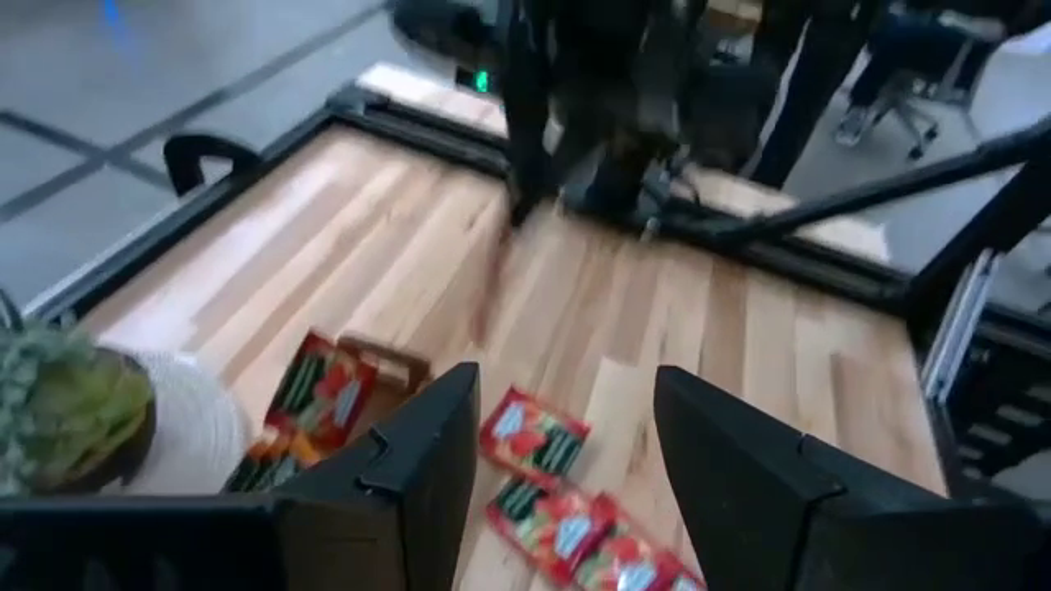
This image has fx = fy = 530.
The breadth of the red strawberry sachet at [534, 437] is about 7.3 cm.
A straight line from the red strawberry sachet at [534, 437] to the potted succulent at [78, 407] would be 28.9 cm long.
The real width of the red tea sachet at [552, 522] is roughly 7.5 cm.
